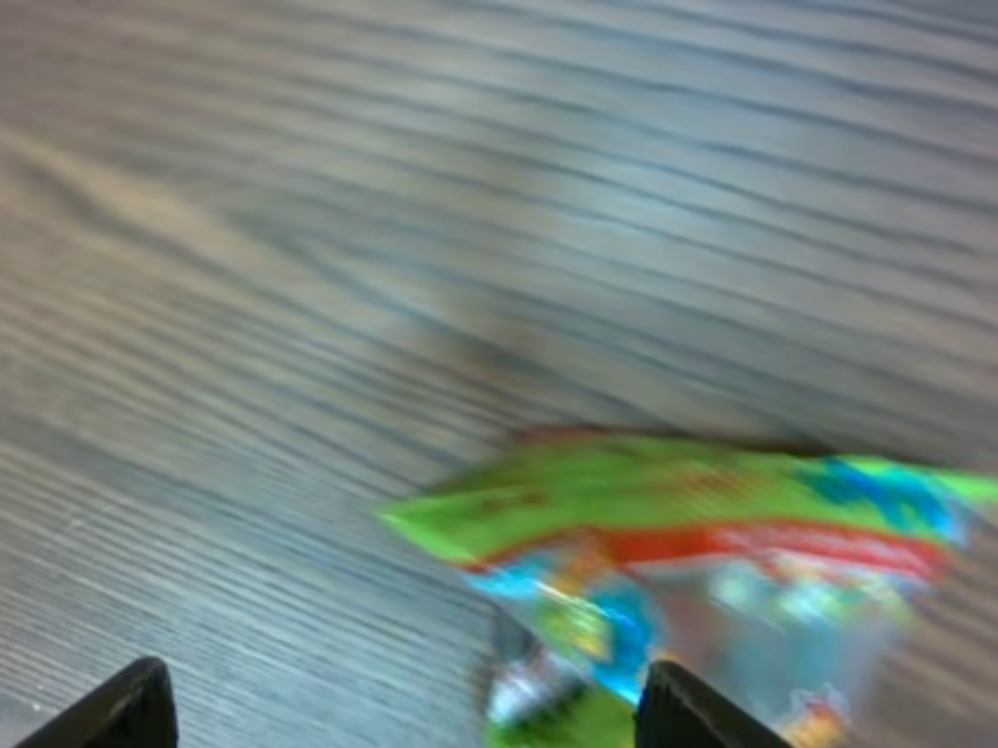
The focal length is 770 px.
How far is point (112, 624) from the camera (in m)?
0.224
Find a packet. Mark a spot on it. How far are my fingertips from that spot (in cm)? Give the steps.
Where the fingertips would meet: at (399, 702), depth ≈ 9.5 cm
Packet: at (708, 555), depth ≈ 17.5 cm
Ahead = object depth - fingertip depth = 17.5 - 9.5 = 8.0 cm
Right of the fingertips ≈ 7.1 cm
Down from the fingertips ≈ -0.4 cm
Total distance = sqrt(ahead^2 + right^2 + down^2) = sqrt(8.0^2 + 7.1^2 + (-0.4)^2) = 10.7 cm
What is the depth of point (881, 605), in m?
0.195
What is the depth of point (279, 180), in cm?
18.9
